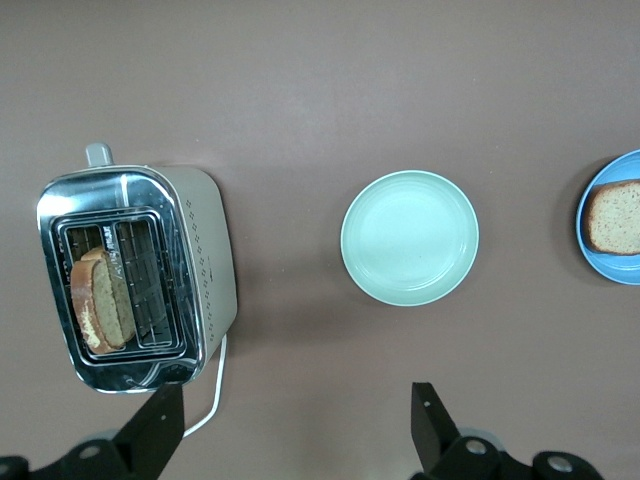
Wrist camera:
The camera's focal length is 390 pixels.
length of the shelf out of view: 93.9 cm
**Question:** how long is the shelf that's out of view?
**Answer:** 93.9 cm

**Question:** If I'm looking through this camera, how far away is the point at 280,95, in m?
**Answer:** 0.544 metres

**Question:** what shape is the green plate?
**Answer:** the green plate is round.

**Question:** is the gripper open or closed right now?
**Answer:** it's open

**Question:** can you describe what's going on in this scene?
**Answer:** a shiny toaster with bread in it sits on the left of a plain grey-brown surface, with an empty green plate near the middle. on the right there's a blue plate holding a slice of bread, partly cut off by the edge of the photo. two dark gripper fingers show at the bottom.

